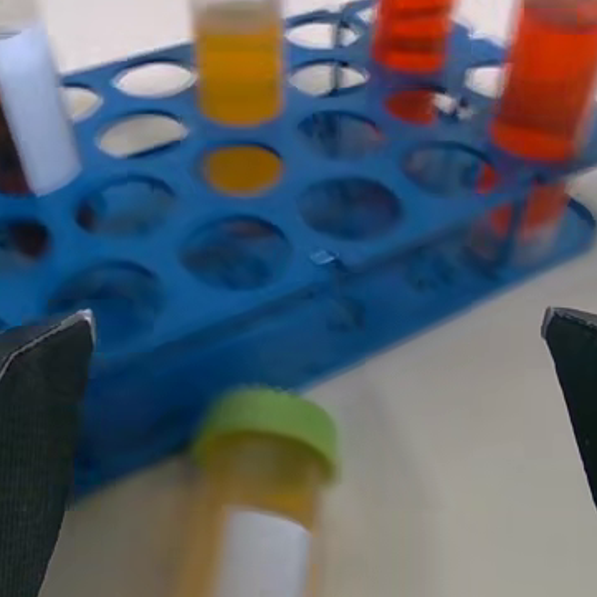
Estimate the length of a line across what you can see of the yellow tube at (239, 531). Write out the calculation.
Actual span ~ 2.7 cm
Opposite edges: (191, 526), (314, 541)
Span in pixels = sqrt((314 - 191)**2 + (541 - 526)**2) = 124 px
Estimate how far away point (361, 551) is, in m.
0.15
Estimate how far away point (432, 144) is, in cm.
20.3
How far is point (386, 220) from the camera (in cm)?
18.1
